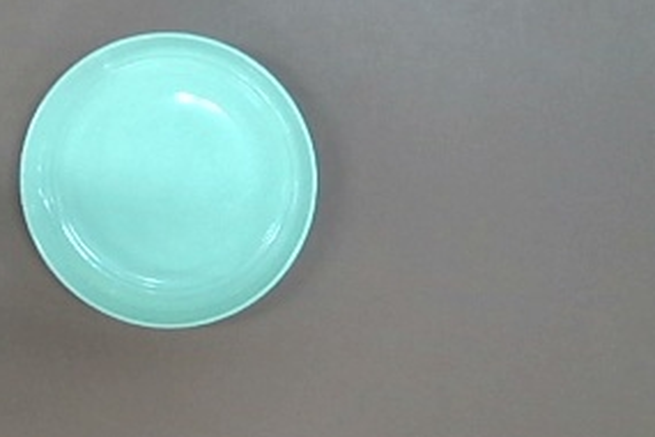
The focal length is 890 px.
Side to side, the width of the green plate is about 20.0 cm.
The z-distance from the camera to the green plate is 61.6 cm.
